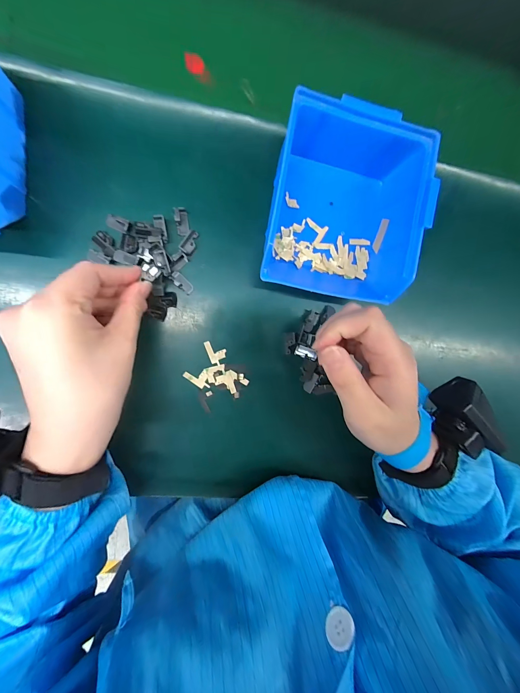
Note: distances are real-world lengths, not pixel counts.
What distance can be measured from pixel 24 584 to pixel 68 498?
49 millimetres

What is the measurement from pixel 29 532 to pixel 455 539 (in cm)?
32.6

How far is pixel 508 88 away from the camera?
547mm

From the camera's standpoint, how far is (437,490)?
8.90 inches

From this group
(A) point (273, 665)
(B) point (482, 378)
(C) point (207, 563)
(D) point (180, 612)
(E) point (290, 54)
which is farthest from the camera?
(B) point (482, 378)

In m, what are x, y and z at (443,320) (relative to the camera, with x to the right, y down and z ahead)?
(0.650, -0.093, 0.968)

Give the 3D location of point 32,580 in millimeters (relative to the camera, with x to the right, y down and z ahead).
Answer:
(-136, 140, 163)

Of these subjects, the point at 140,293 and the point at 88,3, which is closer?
the point at 140,293

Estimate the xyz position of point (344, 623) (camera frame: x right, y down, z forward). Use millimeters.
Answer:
(52, 171, 169)

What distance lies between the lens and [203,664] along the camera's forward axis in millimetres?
143

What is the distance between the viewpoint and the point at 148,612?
0.185 meters

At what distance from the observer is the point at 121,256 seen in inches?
9.28

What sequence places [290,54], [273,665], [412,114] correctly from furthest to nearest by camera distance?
[290,54], [412,114], [273,665]

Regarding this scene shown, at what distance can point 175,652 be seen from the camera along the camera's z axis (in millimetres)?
147

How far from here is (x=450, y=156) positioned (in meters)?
0.661

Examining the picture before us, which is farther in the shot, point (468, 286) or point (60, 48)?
point (468, 286)

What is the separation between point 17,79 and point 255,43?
916mm

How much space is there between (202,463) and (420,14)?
1.057m

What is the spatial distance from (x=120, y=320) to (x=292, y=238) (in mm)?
169

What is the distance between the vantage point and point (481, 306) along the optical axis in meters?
0.737

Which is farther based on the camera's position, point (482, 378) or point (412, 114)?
point (482, 378)

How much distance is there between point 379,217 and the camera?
0.871 ft

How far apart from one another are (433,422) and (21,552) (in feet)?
1.003
